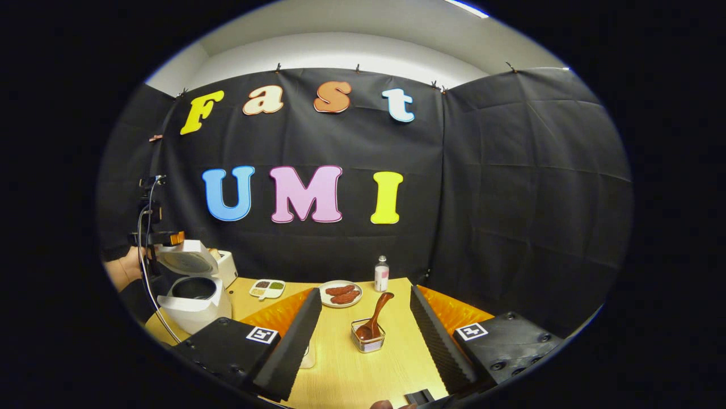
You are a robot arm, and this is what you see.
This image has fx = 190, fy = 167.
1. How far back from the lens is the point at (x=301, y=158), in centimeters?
That's 81.2 cm.
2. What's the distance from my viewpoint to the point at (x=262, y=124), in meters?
Looks like 0.741 m.
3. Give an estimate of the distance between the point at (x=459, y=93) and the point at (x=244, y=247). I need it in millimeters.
Straight line: 1647 mm.
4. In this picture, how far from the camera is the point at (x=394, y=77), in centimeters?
Roughly 86.7 cm.
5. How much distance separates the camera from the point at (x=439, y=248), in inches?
Looks like 39.3 in.
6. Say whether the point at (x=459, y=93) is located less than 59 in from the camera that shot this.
yes
